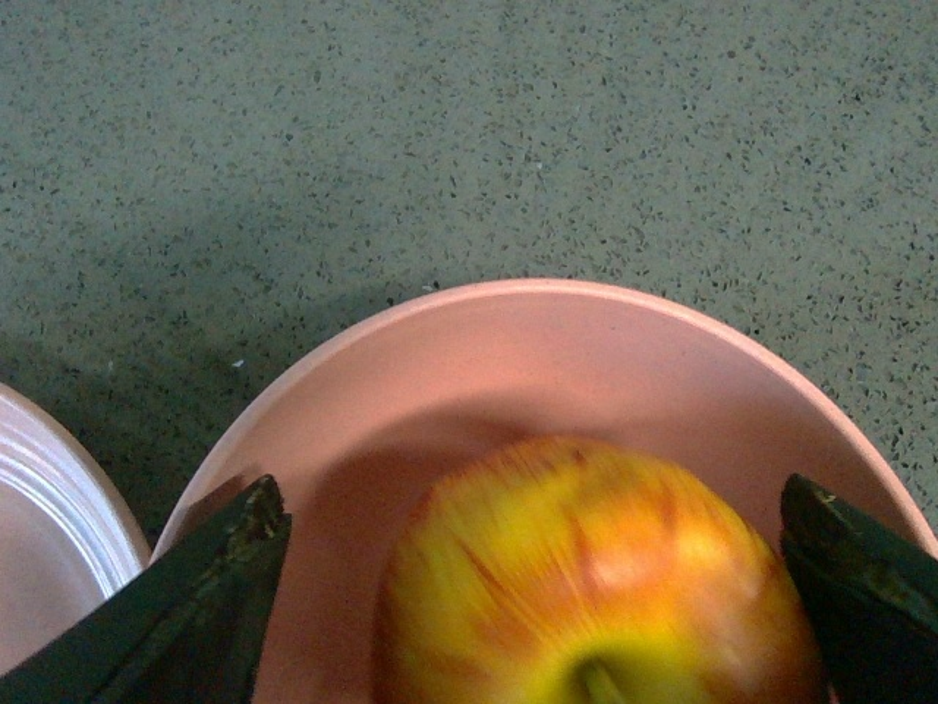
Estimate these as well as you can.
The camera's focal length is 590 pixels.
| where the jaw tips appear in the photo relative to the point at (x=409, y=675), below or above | above |
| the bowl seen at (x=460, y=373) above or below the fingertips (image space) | above |
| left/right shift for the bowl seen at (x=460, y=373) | left: 1 centimeter |
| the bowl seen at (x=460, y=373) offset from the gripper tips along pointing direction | 3 centimeters |
